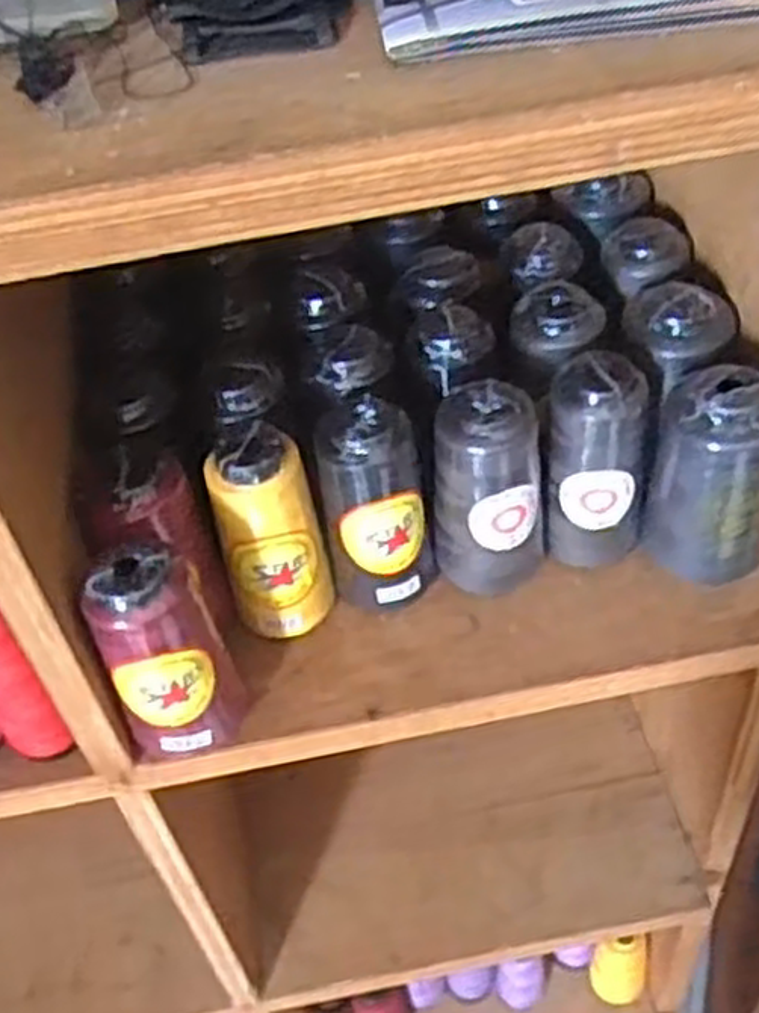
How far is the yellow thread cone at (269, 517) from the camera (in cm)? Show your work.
Edges: (241, 424), (296, 637)
True size ≈ 10.2 cm
Apparent size = √((296 - 241)² + (637 - 424)²) = 220 px
Focal length ≈ 1080 px
Depth = focal length · true size / apparent size = 1080 · 10.2 / 220 = 50.1 cm
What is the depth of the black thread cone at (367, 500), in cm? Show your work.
Edges: (358, 394), (391, 608)
True size ≈ 10.1 cm
Apparent size = √((391 - 358)² + (608 - 394)²) = 217 px
Depth = focal length · true size / apparent size = 1080 · 10.1 / 217 = 50.3 cm
